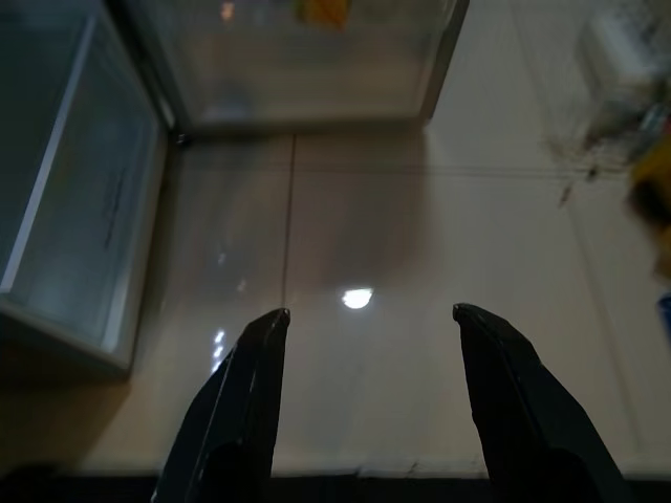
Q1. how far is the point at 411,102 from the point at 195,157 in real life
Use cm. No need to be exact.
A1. Approximately 43 cm.

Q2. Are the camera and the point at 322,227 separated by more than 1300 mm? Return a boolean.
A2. False

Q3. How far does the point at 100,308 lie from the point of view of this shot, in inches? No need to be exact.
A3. Approximately 22 in.

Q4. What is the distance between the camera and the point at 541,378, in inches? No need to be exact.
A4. Approximately 3 in.

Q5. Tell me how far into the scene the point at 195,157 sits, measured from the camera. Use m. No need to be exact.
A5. Approximately 0.83 m.

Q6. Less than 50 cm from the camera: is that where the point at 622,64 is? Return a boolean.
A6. False

